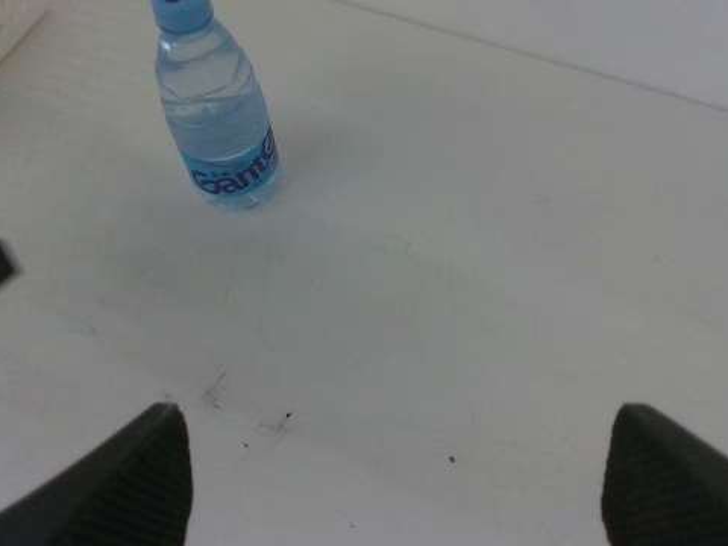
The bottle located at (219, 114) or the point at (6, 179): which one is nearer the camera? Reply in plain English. The bottle located at (219, 114) and the point at (6, 179) differ in depth, and the closer of them is the bottle located at (219, 114).
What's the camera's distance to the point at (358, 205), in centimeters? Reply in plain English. Measured from the camera, the point at (358, 205) is 50.9 centimeters away.
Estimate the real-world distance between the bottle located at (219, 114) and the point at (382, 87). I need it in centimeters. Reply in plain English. The Euclidean distance from the bottle located at (219, 114) to the point at (382, 87) measures 19.7 centimeters.
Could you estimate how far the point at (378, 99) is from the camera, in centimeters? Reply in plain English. Seen from the camera, the point at (378, 99) lies at a depth of 57.0 centimeters.
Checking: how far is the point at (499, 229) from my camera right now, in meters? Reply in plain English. In camera coordinates, the point at (499, 229) has a depth of 0.496 meters.
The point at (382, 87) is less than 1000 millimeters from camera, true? yes
